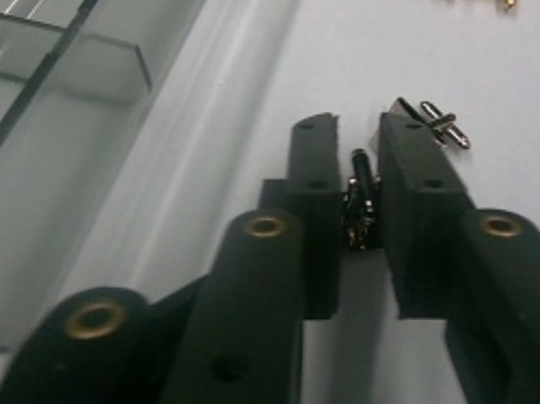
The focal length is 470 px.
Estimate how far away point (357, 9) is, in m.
0.146
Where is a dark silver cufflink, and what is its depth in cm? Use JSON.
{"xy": [359, 199], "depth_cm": 9.9}
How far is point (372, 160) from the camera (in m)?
0.109
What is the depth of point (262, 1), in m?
0.145
